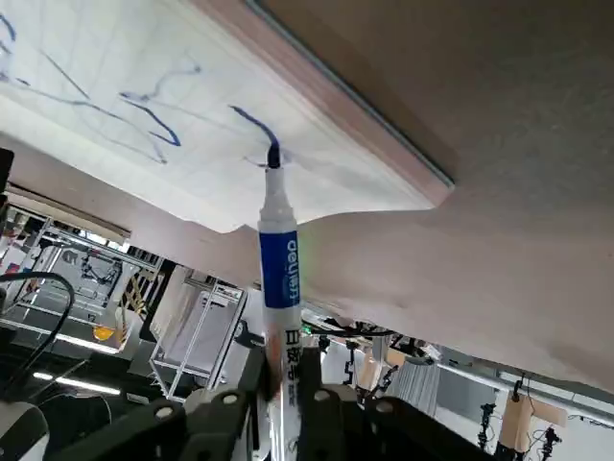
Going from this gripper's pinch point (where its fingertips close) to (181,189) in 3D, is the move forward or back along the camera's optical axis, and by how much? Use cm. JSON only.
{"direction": "forward", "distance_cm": 6.3}

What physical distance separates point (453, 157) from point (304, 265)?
30.7 centimetres

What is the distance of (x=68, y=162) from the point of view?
27.3 centimetres

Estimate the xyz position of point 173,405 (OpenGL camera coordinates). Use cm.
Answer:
(-3.9, -5.0, -10.7)

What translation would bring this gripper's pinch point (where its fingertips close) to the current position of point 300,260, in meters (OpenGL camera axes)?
(0.001, 0.025, -0.230)

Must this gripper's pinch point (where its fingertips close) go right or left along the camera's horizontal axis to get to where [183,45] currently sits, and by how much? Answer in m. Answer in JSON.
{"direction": "left", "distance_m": 0.022}

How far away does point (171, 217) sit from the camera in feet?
1.30

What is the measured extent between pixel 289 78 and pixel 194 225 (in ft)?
1.06

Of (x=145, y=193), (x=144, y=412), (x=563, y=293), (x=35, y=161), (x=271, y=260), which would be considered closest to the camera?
(x=144, y=412)

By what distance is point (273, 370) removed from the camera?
0.440 feet

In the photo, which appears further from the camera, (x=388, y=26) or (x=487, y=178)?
(x=487, y=178)

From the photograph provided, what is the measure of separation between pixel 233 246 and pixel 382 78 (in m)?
0.38

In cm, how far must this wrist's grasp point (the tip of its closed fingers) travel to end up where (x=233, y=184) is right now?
8.5

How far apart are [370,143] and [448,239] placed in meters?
0.09

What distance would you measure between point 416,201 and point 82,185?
0.40 metres

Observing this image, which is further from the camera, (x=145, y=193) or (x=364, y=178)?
(x=145, y=193)

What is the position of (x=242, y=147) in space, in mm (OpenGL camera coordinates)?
(-24, 31, -134)

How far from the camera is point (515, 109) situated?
0.09 m

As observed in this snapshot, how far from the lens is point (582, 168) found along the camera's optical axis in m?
0.10

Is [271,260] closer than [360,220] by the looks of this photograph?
Yes

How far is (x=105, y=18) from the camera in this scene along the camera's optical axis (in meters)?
0.09

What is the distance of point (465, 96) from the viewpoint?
88mm

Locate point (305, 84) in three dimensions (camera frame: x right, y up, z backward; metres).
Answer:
(-0.001, 0.037, -0.094)

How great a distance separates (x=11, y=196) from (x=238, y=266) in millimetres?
453

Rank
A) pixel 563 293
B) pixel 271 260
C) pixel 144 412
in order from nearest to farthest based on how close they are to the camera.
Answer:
pixel 144 412, pixel 271 260, pixel 563 293

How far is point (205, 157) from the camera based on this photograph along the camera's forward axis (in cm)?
15.6

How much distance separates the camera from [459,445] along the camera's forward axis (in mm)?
86
